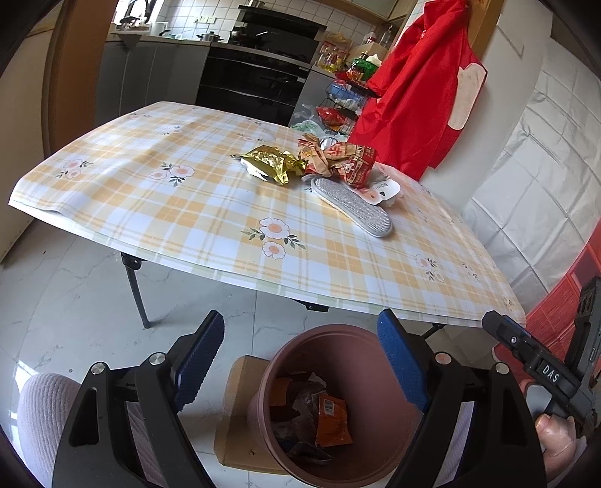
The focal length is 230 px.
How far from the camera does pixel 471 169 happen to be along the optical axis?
0.71 m

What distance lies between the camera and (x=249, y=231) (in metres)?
0.27

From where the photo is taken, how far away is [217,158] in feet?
1.19

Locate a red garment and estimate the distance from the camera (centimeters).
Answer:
[413,94], 54.5 centimeters

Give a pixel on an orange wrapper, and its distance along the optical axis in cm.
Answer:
[332,419], 35.7 cm

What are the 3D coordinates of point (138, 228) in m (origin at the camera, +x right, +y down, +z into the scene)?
(-0.172, -0.023, 0.205)

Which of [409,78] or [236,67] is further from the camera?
[236,67]

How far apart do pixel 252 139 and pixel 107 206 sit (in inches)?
14.35

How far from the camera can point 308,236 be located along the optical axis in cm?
29.8

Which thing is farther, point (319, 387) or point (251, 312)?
point (251, 312)

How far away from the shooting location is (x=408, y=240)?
401 millimetres

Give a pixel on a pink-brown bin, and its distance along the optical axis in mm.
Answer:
[286,349], 284 mm

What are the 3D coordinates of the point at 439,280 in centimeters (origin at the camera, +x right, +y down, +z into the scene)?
(24.5, 5.4, 34.8)

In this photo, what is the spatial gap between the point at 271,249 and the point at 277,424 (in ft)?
1.05

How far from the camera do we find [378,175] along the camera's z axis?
0.45m

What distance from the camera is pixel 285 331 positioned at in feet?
2.40

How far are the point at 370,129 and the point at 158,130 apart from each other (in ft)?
2.46

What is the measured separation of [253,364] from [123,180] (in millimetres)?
468

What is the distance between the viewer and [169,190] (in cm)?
26.3

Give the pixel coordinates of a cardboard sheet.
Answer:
[239,394]

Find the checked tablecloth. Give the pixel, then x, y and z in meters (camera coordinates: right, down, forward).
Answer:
[169, 210], at (-0.152, -0.046, 0.239)

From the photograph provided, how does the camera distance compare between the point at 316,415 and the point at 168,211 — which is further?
the point at 316,415

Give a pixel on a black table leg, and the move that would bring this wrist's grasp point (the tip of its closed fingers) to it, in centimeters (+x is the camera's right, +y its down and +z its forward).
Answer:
[136,292], offset (-37.9, 6.7, 30.8)
